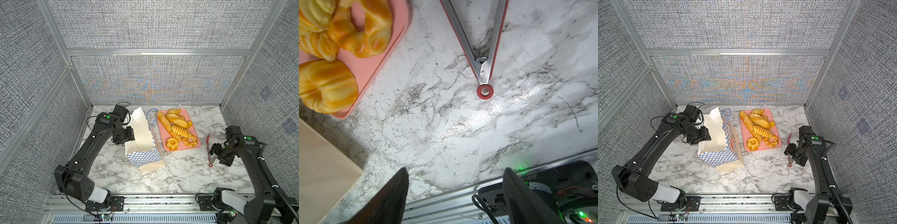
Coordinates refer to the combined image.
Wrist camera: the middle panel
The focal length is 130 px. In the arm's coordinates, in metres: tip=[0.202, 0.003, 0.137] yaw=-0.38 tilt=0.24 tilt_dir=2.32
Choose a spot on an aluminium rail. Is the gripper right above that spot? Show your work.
Aluminium rail: at (581, 156)
Spot straight below the gripper: (472, 102)
Gap right in the picture ≈ 0.172 m
Gap up in the picture ≈ -0.071 m
Picture right, in the arm's axes = (cos(yaw), sin(yaw)) = (cos(-0.38), sin(-0.38)) = (0.929, -0.371)
Picture up, in the arm's axes = (-sin(yaw), cos(yaw)) = (0.371, 0.929)
Move = gap right · picture right + gap up · picture up = 0.172 · (0.929, -0.371) + (-0.071) · (0.371, 0.929) = (0.133, -0.130) m
New position = tip + move = (0.202, 0.003) + (0.133, -0.130) = (0.335, -0.127) m
Distance to move = √(0.133² + (-0.130)²) = 0.186 m
Lined up (within 0.02 m)? 0.186 ≥ 0.02, so no
